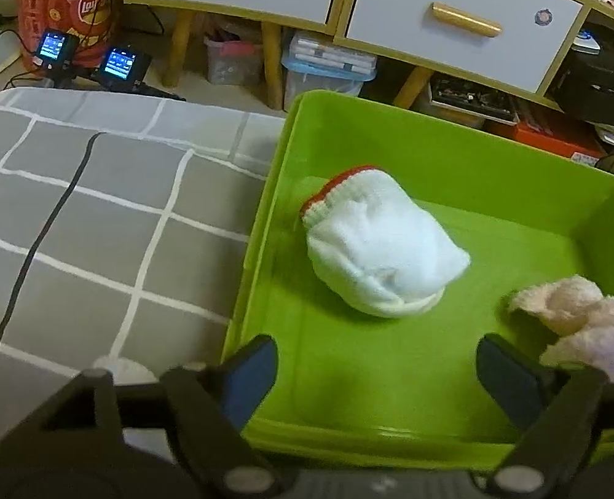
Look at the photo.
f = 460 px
> Camera-to-surface at (186, 289) range?
around 24.0 cm
> Is a grey checked cloth visible? Reply YES or NO.
YES
> Looking at this photo, what's the depth of the green bin @ (453, 171)?
around 29.7 cm
